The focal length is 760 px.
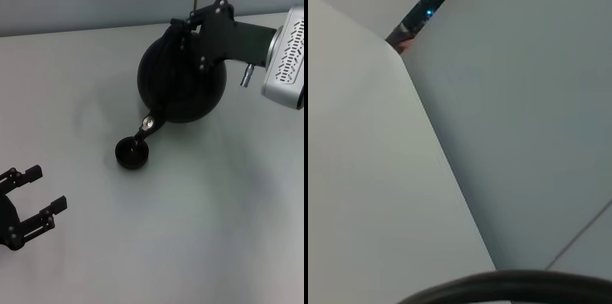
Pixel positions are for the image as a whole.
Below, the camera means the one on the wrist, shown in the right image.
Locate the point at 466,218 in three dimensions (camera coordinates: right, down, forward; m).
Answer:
(0.006, 0.054, 0.630)

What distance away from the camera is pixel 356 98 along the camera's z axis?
667mm

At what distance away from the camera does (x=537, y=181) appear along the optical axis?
61.3cm

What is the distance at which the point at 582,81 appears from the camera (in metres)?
0.62

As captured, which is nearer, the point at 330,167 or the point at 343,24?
the point at 330,167

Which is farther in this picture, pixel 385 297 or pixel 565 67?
pixel 565 67

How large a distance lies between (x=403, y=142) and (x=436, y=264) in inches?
6.22

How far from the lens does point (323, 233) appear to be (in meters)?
0.47

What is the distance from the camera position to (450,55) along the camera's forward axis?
2.617ft

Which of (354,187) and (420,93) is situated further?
(420,93)

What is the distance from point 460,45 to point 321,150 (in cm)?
28.2

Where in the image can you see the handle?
(568, 299)

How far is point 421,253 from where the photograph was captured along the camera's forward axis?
530mm

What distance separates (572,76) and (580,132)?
5.9 centimetres

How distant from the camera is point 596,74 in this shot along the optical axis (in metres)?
0.61

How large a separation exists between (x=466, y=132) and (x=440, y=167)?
2.28 inches

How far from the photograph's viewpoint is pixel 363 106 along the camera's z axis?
66.3 cm

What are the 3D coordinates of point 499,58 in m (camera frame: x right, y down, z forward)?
(0.037, -0.088, 0.724)
